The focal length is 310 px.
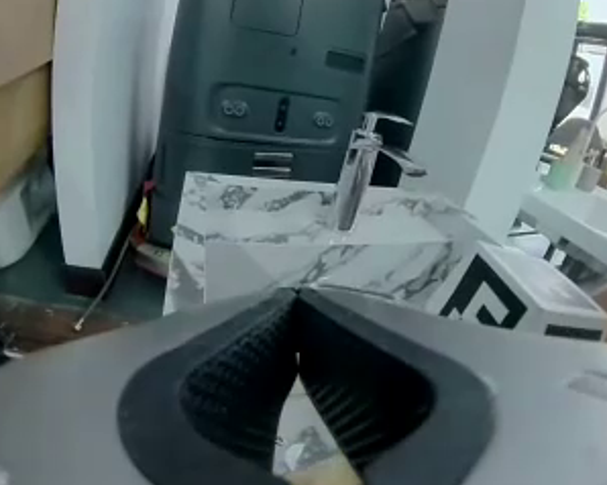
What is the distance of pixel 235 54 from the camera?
22.76 inches

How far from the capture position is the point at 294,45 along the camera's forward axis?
1.968ft

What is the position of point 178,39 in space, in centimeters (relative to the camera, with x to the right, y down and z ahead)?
(-30.0, -45.4, 57.3)

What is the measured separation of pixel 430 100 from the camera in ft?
2.196

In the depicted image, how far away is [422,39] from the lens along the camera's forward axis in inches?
32.33

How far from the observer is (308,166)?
31.38 inches

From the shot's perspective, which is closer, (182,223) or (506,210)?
(182,223)

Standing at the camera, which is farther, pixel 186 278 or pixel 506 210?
pixel 506 210

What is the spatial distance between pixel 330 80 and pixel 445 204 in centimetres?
41.5

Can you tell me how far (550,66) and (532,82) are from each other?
71mm

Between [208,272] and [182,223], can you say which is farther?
[208,272]

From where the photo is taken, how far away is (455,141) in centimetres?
61.2

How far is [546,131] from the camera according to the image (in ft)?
1.831

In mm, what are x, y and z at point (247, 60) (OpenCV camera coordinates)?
(-129, -400, 592)

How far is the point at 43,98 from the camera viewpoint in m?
0.465

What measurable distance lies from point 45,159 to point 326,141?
1.020 metres

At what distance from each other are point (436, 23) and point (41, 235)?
1.515 m
